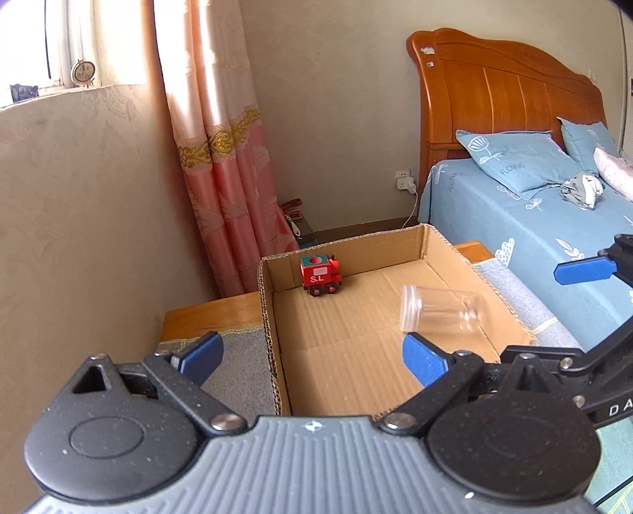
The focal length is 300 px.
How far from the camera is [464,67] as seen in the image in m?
0.97

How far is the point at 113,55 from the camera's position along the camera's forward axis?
1.226 feet

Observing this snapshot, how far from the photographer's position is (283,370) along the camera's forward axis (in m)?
0.30

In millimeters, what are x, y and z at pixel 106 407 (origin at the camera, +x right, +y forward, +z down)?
(-52, 54, 36)

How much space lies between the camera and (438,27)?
3.044ft

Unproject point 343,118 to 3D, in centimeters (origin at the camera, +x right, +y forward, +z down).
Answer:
(13.0, 117.2, -64.2)

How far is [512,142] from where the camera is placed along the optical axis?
3.353ft

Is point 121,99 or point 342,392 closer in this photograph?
point 342,392

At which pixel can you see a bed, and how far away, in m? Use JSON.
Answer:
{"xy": [514, 222], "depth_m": 0.730}

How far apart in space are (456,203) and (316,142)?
0.64m

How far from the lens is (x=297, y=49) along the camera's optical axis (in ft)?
3.15

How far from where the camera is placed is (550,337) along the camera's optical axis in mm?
296

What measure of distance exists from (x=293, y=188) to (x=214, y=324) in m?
1.03

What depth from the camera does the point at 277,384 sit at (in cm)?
23.1

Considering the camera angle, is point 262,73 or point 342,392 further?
point 262,73

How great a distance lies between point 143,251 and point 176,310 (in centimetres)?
10.6

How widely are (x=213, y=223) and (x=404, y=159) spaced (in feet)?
3.48

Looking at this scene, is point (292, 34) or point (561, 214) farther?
point (292, 34)
